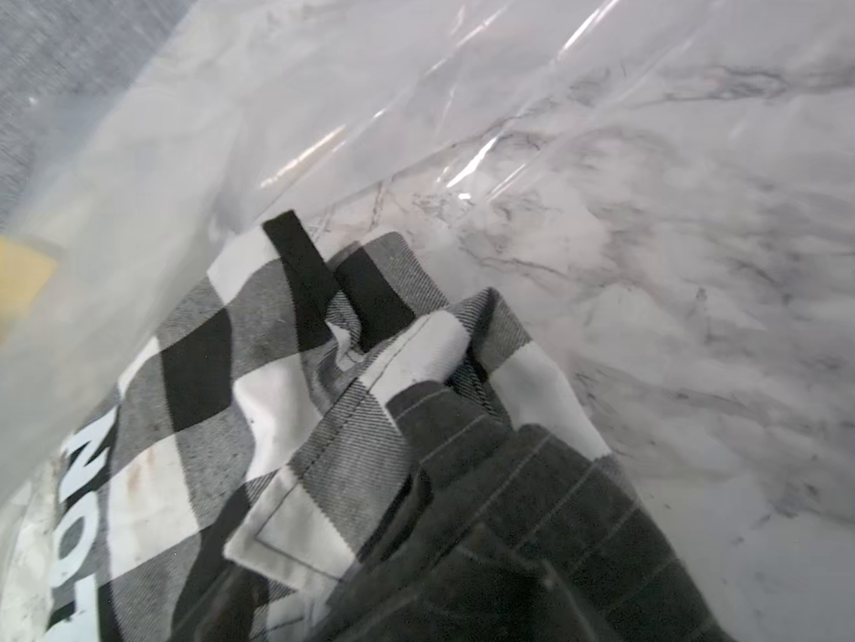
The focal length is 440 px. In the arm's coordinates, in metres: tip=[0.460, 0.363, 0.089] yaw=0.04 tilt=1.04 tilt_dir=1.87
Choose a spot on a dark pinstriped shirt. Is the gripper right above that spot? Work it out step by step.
Dark pinstriped shirt: at (494, 610)
Spot straight below the gripper: (474, 605)
Gap right in the image ≈ 0.020 m
Gap up in the image ≈ -0.002 m
Image right, in the arm's axes = (cos(yaw), sin(yaw)) = (cos(0.04), sin(0.04)) = (0.999, 0.040)
Image up, in the arm's axes = (-sin(yaw), cos(yaw)) = (-0.040, 0.999)
Move = gap right × image right + gap up × image up = 0.020 × (0.999, 0.040) + (-0.002) × (-0.040, 0.999) = (0.020, -0.001) m
New position = tip + move = (0.460, 0.363) + (0.020, -0.001) = (0.480, 0.362) m
Length of the move = √(0.020² + (-0.001)²) = 0.02002 m
Lined up (within 0.02 m)? 0.02002 ≥ 0.02, so no
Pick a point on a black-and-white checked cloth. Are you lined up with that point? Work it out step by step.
Black-and-white checked cloth: at (213, 385)
Spot straight below the gripper: (474, 605)
Gap right in the image ≈ -0.084 m
Gap up in the image ≈ 0.069 m
Image right, in the arm's axes = (cos(yaw), sin(yaw)) = (cos(0.04), sin(0.04)) = (0.999, 0.040)
Image up, in the arm's axes = (-sin(yaw), cos(yaw)) = (-0.040, 0.999)
Move = gap right × image right + gap up × image up = -0.084 × (0.999, 0.040) + 0.069 × (-0.040, 0.999) = (-0.087, 0.066) m
New position = tip + move = (0.460, 0.363) + (-0.087, 0.066) = (0.373, 0.429) m
Length of the move = √((-0.087)² + 0.066²) = 0.109 m
Lined up (within 0.02 m)? 0.109 ≥ 0.02, so no
